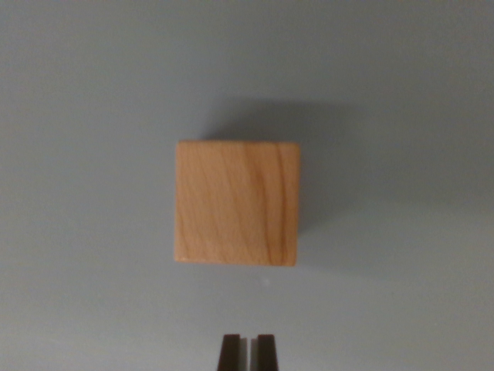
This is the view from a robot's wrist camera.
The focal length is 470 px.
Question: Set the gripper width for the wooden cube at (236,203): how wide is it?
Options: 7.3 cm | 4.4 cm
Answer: 4.4 cm

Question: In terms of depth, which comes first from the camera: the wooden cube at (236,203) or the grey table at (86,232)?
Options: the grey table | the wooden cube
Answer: the wooden cube

